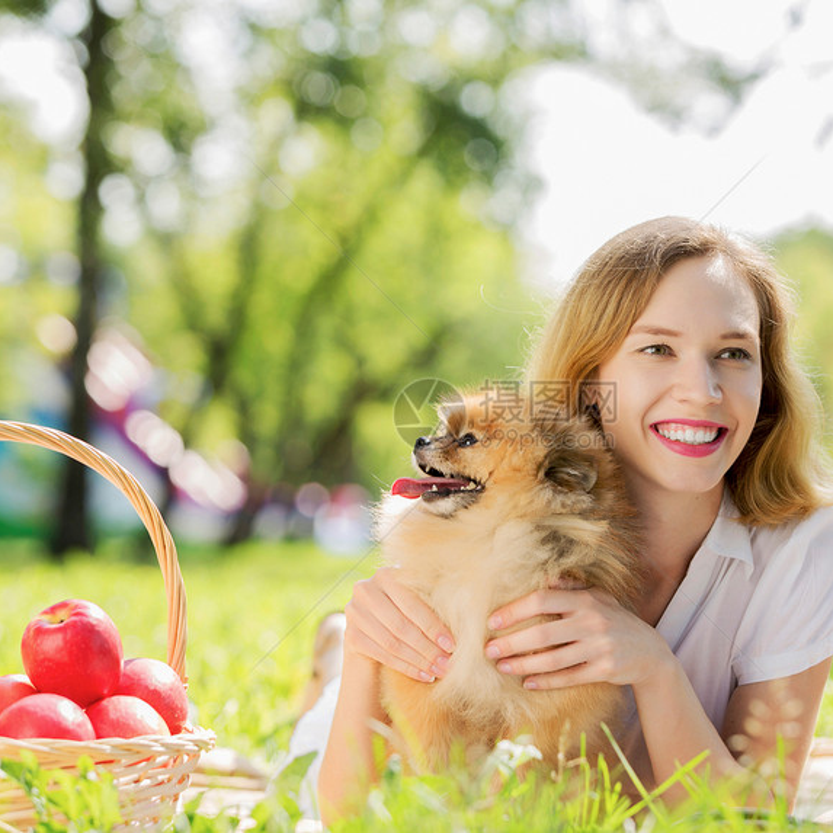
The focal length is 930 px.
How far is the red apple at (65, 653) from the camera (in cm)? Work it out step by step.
Edges: (81, 599), (81, 707)
Real span: about 26.8 cm
Span in pixels = 707 - 599 = 108 px
Depth = focal length * real span / span in pixels = 930 * 26.8 / 108 = 230.8 cm
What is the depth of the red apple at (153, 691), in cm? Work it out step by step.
Edges: (122, 665), (188, 713)
Real span: about 21.1 cm
Span in pixels = sqrt((188 - 122)^2 + (713 - 665)^2) = 82 px
Depth = focal length * real span / span in pixels = 930 * 21.1 / 82 = 239.3 cm
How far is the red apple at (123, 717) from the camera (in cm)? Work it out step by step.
Edges: (89, 719), (162, 717)
Real span: about 17.6 cm
Span in pixels = sqrt((162 - 89)^2 + (719 - 717)^2) = 73 px
Depth = focal length * real span / span in pixels = 930 * 17.6 / 73 = 224.2 cm
